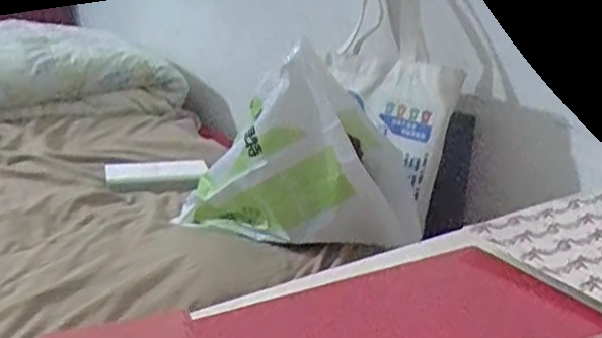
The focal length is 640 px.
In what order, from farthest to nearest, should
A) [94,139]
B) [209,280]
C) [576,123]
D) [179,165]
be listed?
[94,139], [179,165], [576,123], [209,280]

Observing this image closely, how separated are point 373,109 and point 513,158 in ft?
0.67

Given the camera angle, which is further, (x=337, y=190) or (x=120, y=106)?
(x=120, y=106)

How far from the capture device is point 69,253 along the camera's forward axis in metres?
0.79

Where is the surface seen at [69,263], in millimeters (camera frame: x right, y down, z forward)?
(-276, 113, 760)

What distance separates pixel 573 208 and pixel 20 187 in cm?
80.9

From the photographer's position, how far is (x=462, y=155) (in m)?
0.89

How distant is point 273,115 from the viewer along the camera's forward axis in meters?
0.78

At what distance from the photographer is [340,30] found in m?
1.04

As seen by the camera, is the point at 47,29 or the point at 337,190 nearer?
the point at 337,190

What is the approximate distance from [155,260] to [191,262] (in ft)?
0.15

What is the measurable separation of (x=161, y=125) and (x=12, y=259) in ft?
1.80

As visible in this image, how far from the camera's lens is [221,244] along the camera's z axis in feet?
2.61

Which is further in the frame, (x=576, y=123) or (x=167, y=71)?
(x=167, y=71)

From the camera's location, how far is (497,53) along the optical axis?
2.984 feet

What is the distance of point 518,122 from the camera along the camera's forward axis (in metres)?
0.88

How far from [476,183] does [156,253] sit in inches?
17.65

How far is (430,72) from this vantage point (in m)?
0.86

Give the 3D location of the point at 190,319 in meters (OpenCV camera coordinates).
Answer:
(-0.073, 0.099, 0.417)

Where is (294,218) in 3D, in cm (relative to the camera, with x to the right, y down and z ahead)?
(-0.8, 6.2, 80.6)

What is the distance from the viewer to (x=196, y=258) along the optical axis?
2.525 ft

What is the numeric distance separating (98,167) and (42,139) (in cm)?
20.0

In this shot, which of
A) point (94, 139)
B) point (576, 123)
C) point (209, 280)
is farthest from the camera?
point (94, 139)
